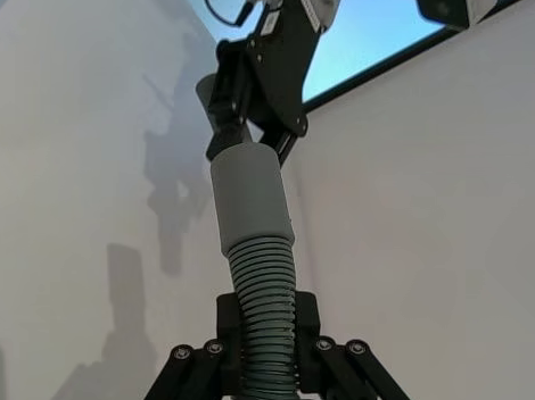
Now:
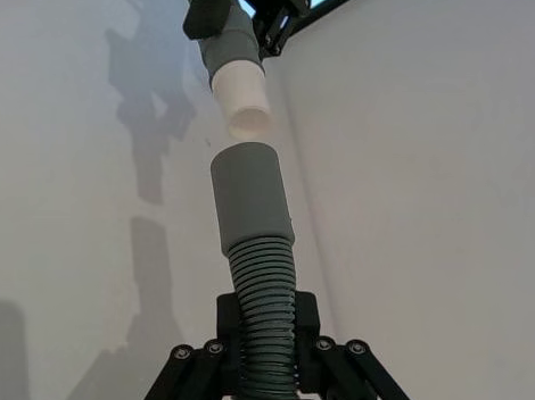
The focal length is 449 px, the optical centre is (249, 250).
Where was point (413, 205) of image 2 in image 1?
[407, 277]
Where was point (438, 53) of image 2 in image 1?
[433, 142]
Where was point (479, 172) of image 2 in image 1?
[467, 251]
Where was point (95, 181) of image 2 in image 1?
[126, 258]
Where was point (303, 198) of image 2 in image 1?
[307, 264]
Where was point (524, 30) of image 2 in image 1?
[508, 127]
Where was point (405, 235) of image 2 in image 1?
[399, 305]
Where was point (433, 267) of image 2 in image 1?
[423, 337]
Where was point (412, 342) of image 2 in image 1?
out of view
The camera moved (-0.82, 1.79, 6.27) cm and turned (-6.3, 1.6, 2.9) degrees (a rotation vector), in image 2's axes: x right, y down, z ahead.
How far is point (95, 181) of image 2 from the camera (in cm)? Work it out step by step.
Same point in image 1: (126, 258)
Lens distortion: small
Corrected for the turn = (126, 258) rotated by (6.3, -1.6, -2.9) degrees = (111, 215)
Shift in y = 215 - 181 = 34 px
Pixels from centre = 215 - 250 = -35 px
Depth = (focal length · move down - pixels from centre · move ahead) / shift = (449 · 1.79 - (-35) · 6.27) / 34 = (803.71 - (-219.45)) / 34 = 1023.16 / 34 = 30.1 cm
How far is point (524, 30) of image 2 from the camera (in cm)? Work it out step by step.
Same point in image 1: (508, 127)
Lens distortion: small
Corrected for the turn = (508, 127) rotated by (6.3, -1.6, -2.9) degrees = (493, 61)
Shift in x = 493 - 524 = -31 px
Pixels from centre = 493 - 249 = 244 px
Depth = (focal length · move right - pixels from centre · move ahead) / shift = (449 · (-0.82) - 244 · 6.27) / (-31) = (-368.18 - 1529.88) / (-31) = -1898.06 / (-31) = 61.2 cm
